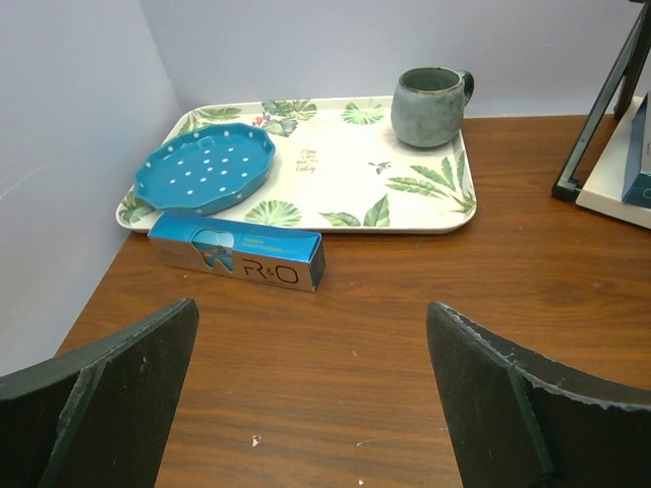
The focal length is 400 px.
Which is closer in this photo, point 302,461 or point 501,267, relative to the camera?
point 302,461

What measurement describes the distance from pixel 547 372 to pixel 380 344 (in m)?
0.28

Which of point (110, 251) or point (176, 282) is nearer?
point (176, 282)

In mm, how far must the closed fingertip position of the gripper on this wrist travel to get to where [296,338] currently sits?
235

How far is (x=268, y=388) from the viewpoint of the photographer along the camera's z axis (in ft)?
1.12

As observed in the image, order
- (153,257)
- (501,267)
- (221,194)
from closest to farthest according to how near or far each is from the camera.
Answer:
(501,267)
(153,257)
(221,194)

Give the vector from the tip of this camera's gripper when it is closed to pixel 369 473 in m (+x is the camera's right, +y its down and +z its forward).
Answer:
(0.036, 0.142, 0.141)

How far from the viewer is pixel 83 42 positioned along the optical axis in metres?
0.47

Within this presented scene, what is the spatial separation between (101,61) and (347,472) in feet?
1.80

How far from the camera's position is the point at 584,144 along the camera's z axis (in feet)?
1.45

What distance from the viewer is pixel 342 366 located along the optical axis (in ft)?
1.15

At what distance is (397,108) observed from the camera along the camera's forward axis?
521 mm

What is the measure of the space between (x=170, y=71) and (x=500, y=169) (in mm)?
541

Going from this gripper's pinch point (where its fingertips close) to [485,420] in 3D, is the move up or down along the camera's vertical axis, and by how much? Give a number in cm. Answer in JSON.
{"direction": "down", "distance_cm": 1.7}

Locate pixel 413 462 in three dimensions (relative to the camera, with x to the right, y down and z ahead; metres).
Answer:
(0.060, 0.159, 0.291)

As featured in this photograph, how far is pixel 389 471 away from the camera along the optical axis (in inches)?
11.37

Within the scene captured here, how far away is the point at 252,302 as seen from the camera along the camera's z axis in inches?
16.01

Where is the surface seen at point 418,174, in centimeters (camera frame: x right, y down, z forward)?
(11.2, -9.4, 51.3)

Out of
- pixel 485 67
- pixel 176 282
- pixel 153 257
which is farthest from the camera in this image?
pixel 485 67

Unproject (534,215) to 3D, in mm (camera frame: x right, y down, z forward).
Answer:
(232, -37, 452)

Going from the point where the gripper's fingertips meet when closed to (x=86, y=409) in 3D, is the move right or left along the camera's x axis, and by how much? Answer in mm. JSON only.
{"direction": "left", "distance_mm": 42}

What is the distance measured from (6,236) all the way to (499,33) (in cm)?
64.7

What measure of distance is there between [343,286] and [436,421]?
0.513ft

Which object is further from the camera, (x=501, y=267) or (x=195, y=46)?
(x=195, y=46)

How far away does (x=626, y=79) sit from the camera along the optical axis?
466 mm

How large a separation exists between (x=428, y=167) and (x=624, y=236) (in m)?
0.23

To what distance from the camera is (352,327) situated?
37.5 cm
